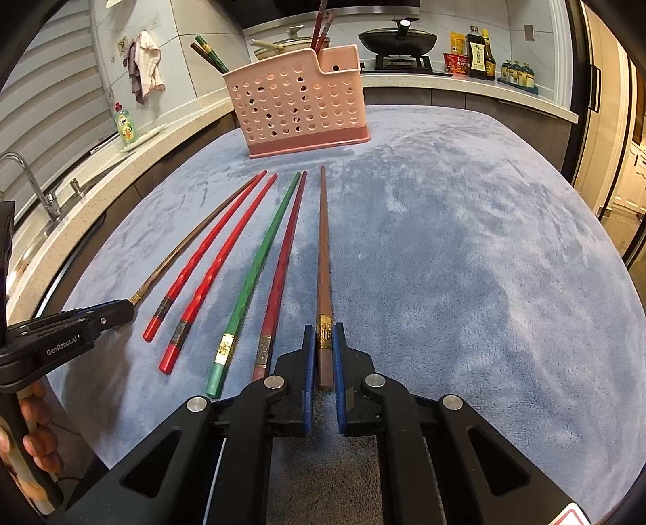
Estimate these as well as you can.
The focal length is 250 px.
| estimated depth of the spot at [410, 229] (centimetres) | 17.3 |
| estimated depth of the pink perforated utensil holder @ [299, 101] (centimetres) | 26.9 |
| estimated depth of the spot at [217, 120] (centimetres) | 63.6 |
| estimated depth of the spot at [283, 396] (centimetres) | 7.2 |
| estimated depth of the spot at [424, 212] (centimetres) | 18.3 |
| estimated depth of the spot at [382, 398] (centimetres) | 6.7 |
